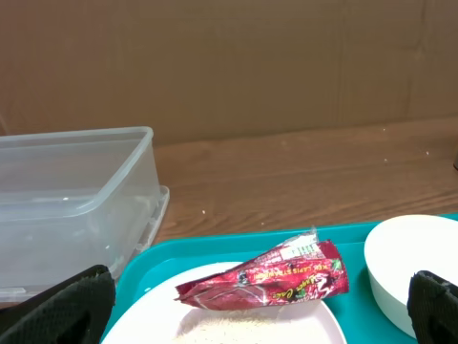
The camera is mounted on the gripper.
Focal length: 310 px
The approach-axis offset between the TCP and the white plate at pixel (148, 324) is 11cm.
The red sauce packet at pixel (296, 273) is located 16cm from the end effector's fingertips.
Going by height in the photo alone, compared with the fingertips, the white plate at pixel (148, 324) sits lower.
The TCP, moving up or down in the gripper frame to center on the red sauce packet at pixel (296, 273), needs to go 11cm down.
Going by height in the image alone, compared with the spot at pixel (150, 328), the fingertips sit higher.
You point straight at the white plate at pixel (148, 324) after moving 10cm to the left and 16cm down.
